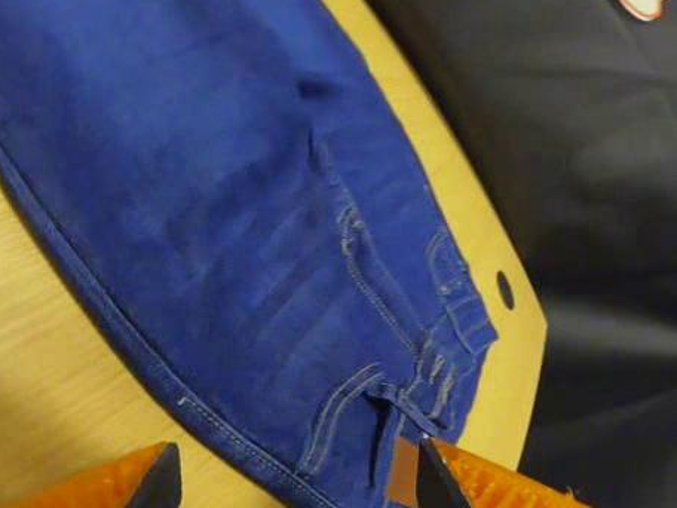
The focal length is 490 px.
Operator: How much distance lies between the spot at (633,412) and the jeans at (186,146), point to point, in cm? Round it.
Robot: 91 centimetres.
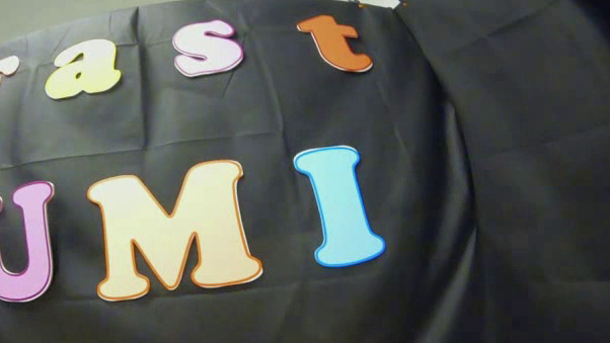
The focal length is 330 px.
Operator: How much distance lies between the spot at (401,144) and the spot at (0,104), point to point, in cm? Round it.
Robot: 117 centimetres.
